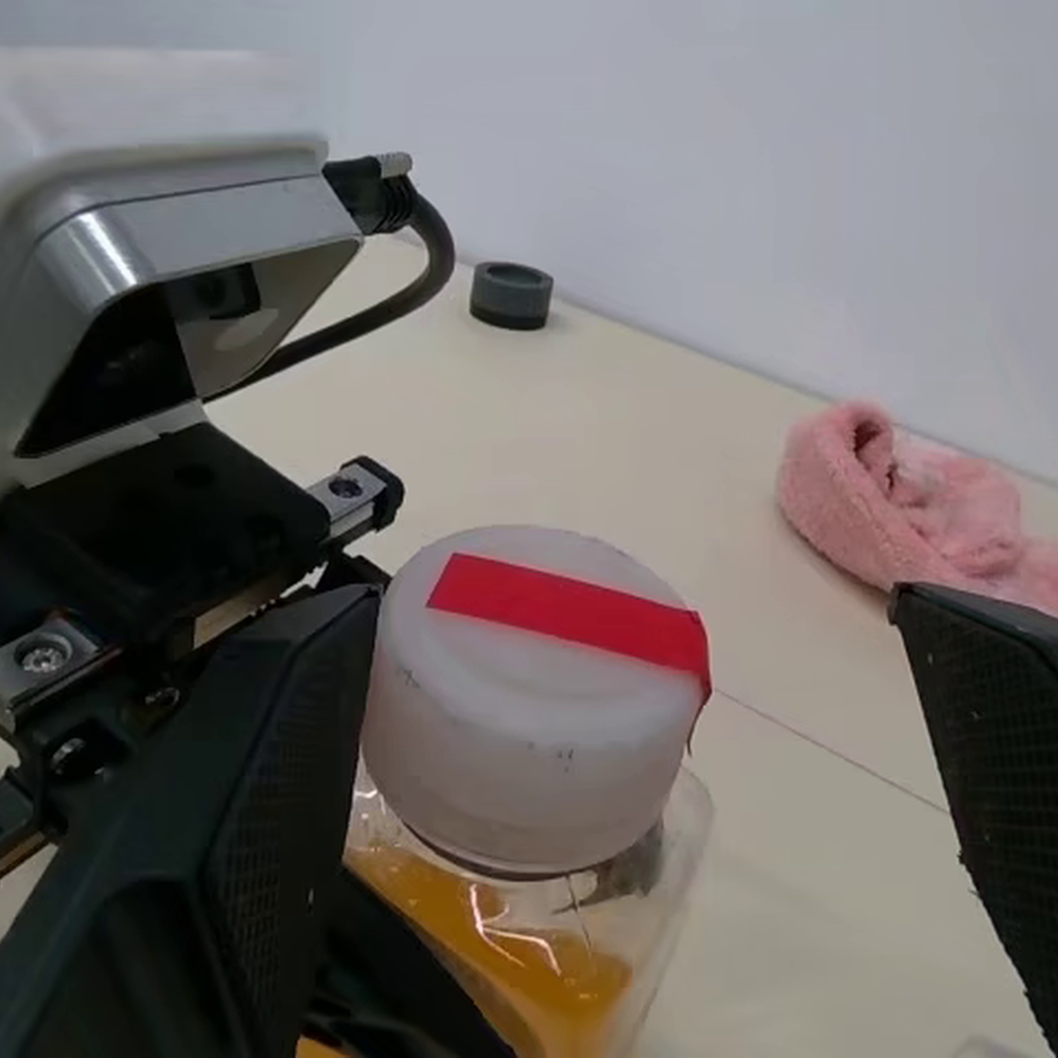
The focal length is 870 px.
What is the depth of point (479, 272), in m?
0.630
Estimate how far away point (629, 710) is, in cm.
9.9
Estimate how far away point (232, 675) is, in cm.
7.3
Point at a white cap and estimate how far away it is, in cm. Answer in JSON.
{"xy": [534, 686], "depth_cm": 9.6}
